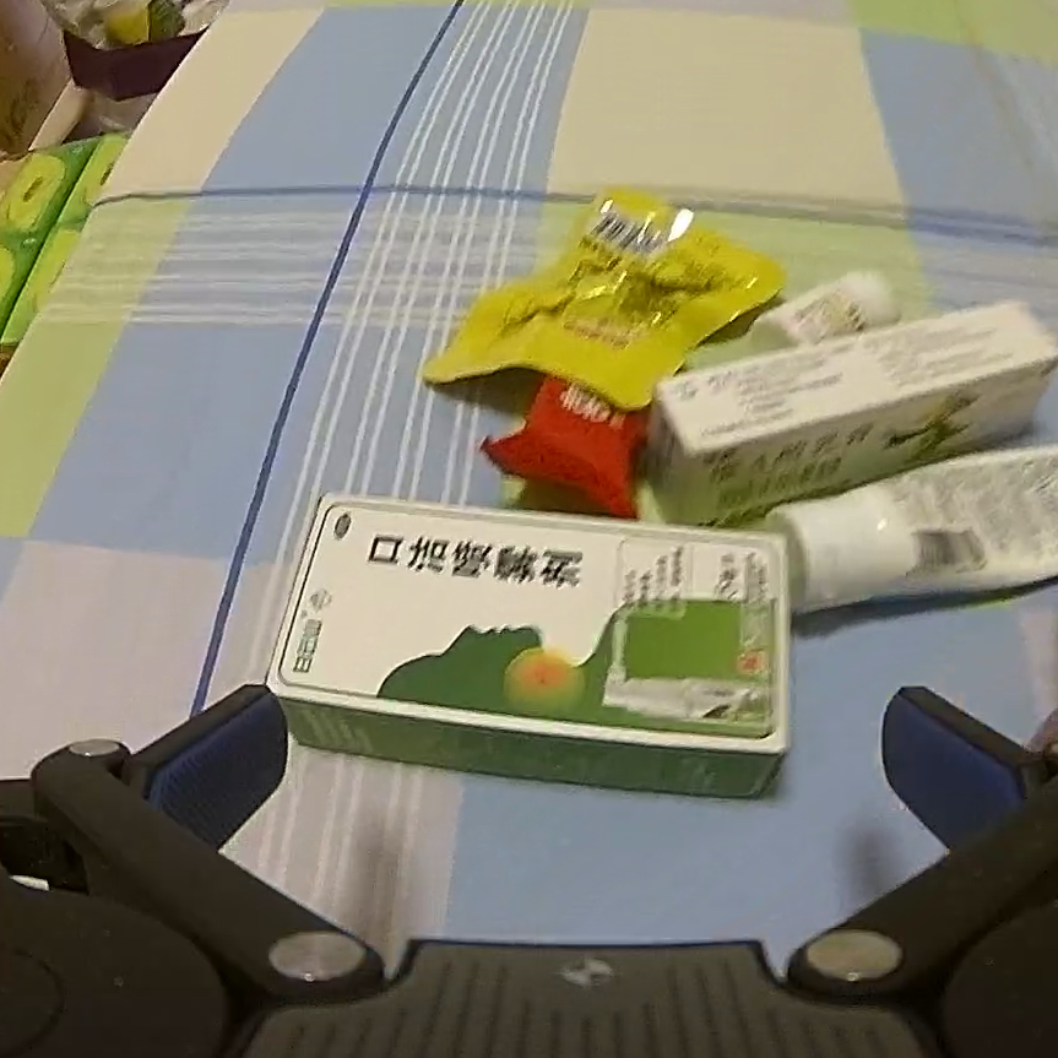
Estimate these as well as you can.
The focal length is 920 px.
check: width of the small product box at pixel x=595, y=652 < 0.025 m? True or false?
false
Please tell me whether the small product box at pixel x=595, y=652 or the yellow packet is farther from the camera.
The yellow packet, it's more distant.
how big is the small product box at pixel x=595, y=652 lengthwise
Estimated 0.110 m.
